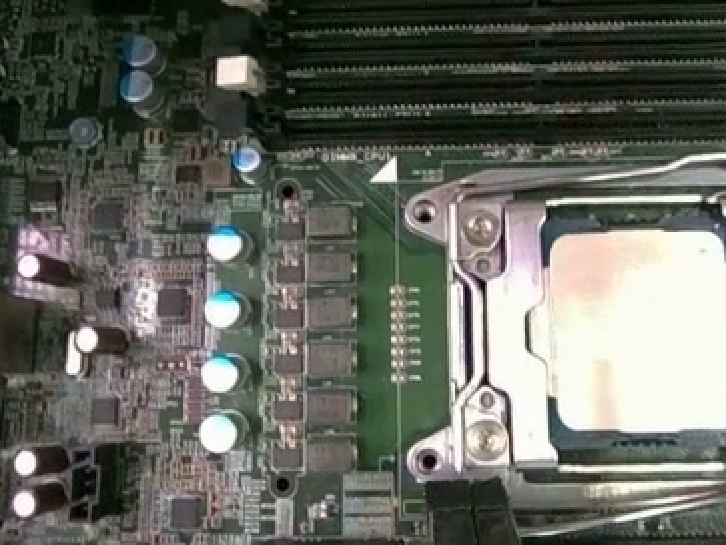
Report the depth value at the cpu @ 645,328. [millimetres]
168 mm
what depth is point 367,174 at
[millimetres]
186 mm
please estimate depth for point 280,498
[millimetres]
179 mm
